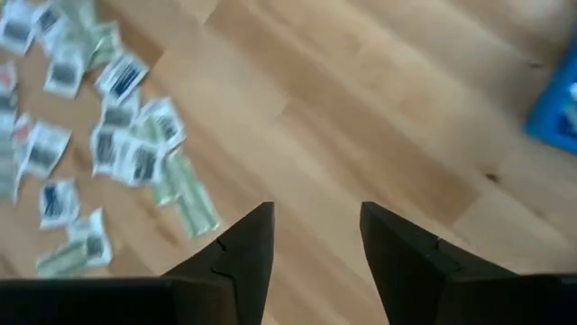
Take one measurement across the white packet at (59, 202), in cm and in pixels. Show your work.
Real span ≈ 5.0 cm
Edge pixels: (58, 181), (61, 227)
Span in pixels = √((61 − 58)² + (227 − 181)²) = 46 px
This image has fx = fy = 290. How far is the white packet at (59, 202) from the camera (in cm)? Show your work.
Distance from the camera = focal length × real span / span in pixels = 290 × 5.0 / 46 = 31.5 cm
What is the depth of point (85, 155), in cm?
31.3
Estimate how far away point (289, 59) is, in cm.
26.3
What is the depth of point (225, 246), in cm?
7.0
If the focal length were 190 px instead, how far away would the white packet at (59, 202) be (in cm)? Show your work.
Distance from the camera = focal length × real span / span in pixels = 190 × 5.0 / 46 = 20.7 cm
